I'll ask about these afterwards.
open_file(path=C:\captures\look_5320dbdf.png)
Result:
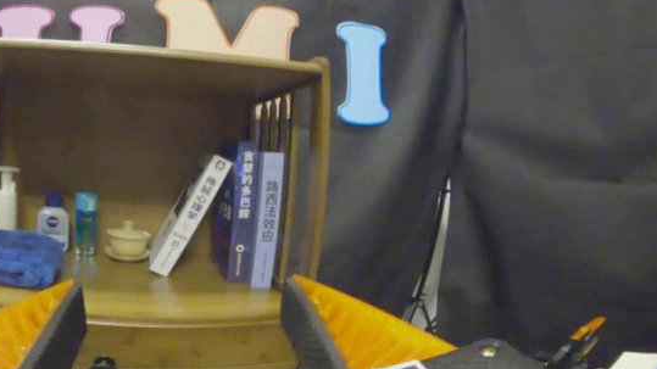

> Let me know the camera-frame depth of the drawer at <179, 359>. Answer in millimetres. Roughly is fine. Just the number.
451
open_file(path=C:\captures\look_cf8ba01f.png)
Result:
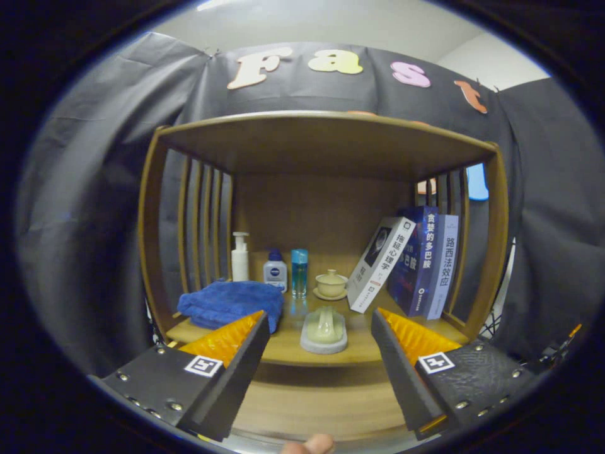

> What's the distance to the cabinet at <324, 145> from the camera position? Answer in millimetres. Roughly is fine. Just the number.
334
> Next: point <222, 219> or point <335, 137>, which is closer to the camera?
point <335, 137>
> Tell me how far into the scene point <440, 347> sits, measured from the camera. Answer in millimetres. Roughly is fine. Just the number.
71
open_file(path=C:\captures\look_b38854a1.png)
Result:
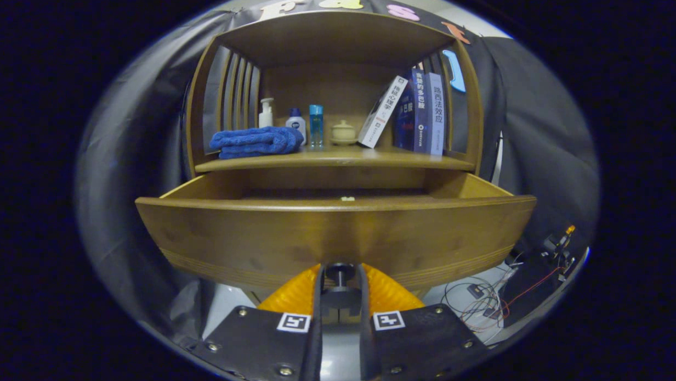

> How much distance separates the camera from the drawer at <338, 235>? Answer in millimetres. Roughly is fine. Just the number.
137
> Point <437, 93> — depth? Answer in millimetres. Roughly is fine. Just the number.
320
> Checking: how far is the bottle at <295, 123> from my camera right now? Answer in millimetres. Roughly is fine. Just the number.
498
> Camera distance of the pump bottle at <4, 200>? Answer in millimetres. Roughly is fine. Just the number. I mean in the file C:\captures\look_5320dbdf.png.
539
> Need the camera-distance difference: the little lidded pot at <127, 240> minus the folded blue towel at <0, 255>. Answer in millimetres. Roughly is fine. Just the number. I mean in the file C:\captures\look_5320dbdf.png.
240
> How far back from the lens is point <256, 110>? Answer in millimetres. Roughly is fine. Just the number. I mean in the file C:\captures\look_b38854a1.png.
500
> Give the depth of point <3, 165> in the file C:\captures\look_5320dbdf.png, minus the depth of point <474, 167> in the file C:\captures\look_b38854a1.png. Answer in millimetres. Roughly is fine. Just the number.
326
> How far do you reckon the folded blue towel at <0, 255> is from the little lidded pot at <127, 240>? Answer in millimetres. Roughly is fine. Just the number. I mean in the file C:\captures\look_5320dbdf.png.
252
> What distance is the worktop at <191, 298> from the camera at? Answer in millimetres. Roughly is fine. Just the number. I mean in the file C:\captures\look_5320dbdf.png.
538
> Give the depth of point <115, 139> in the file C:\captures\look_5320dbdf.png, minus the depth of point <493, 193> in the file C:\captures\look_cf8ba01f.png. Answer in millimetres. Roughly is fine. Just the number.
494
